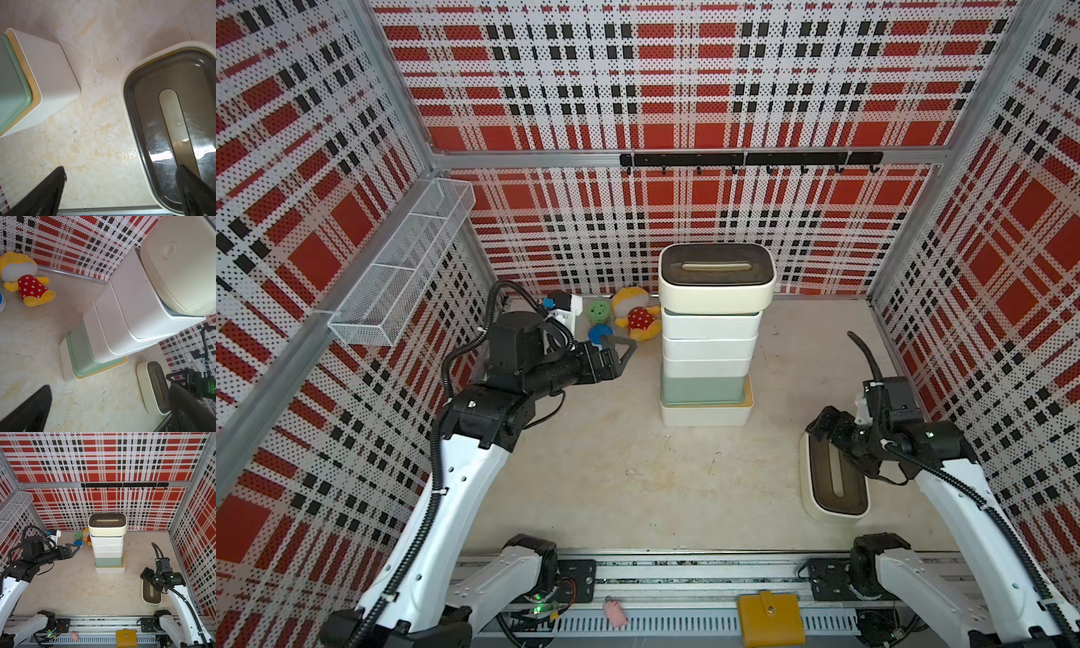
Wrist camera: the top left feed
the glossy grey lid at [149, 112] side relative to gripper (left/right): Right
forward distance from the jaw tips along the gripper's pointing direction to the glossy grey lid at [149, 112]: 0.077 m
